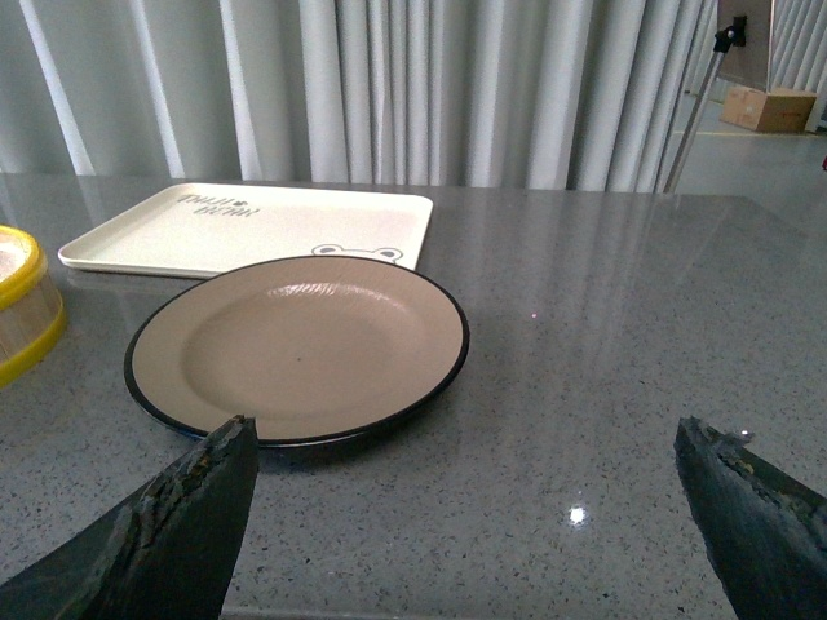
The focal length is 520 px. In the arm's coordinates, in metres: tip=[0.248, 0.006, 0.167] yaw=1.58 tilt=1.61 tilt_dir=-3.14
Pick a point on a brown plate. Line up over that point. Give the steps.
Brown plate: at (296, 344)
Spot straight below the gripper: below the image
Gap right in the image ≈ -0.099 m
Gap up in the image ≈ 0.254 m
Image right, in the arm's axes = (cos(yaw), sin(yaw)) = (cos(1.58), sin(1.58)) = (-0.009, 1.000)
Image up, in the arm's axes = (-sin(yaw), cos(yaw)) = (-1.000, -0.009)
Move = gap right × image right + gap up × image up = -0.099 × (-0.009, 1.000) + 0.254 × (-1.000, -0.009) = (-0.253, -0.101) m
New position = tip + move = (0.248, 0.006) + (-0.253, -0.101) = (-0.005, -0.095) m
Distance to move = √((-0.253)² + (-0.101)²) = 0.272 m
Lined up to begin with (within 0.02 m)? 0.272 ≥ 0.02, so no
